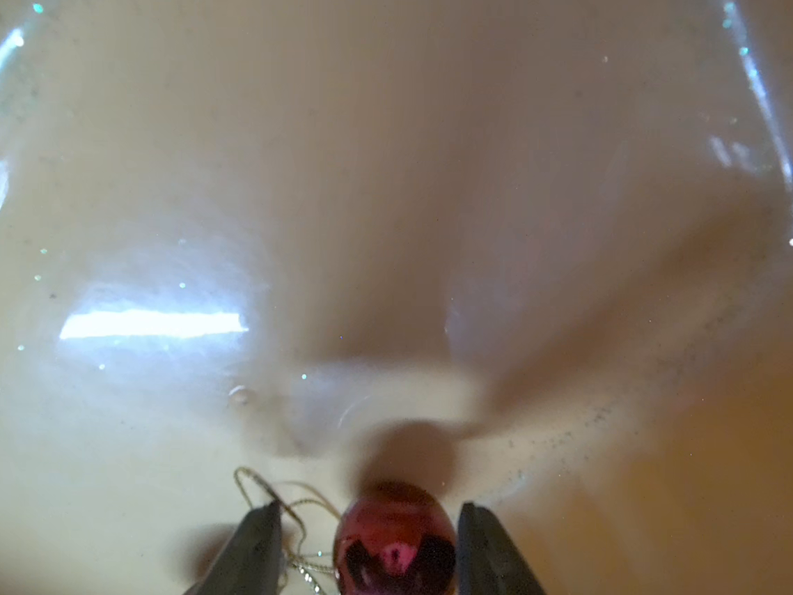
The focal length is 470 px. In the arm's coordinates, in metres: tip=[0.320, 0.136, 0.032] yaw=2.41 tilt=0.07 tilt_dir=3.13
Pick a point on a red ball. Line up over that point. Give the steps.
Red ball: at (393, 536)
Going straight down, the gripper lands at: (367, 507)
Offset right in the image ≈ 0.005 m
Offset up in the image ≈ -0.005 m
Image right, in the arm's axes = (cos(yaw), sin(yaw)) = (cos(2.41), sin(2.41)) = (-0.744, 0.668)
Image up, in the arm's axes = (-sin(yaw), cos(yaw)) = (-0.668, -0.744)
Move = offset right × image right + offset up × image up = 0.005 × (-0.744, 0.668) + (-0.005) × (-0.668, -0.744) = (0.000, 0.007) m
Target = tip + move = (0.320, 0.136) + (0.000, 0.007) = (0.320, 0.143) m
Distance to move = √(0.000² + 0.007²) = 0.007 m
Lined up already (within 0.02 m)? 0.007 < 0.02, so yes
